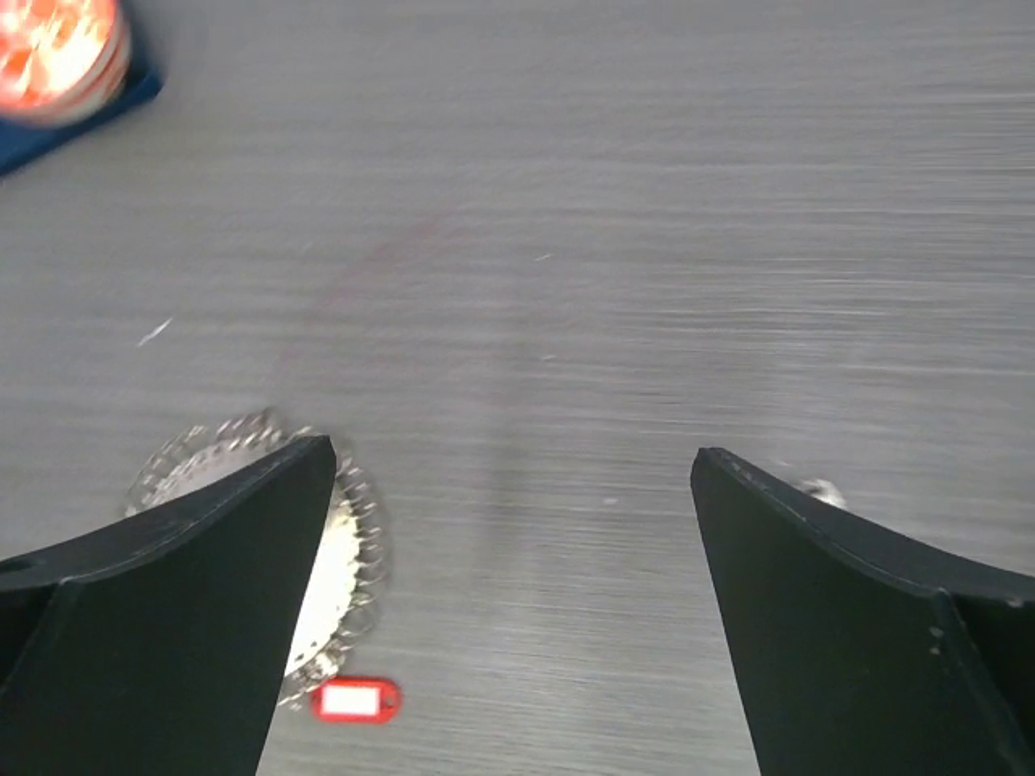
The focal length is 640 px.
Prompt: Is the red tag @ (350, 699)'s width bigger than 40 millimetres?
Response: no

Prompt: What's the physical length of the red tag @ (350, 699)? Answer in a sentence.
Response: I'd guess 49 millimetres.

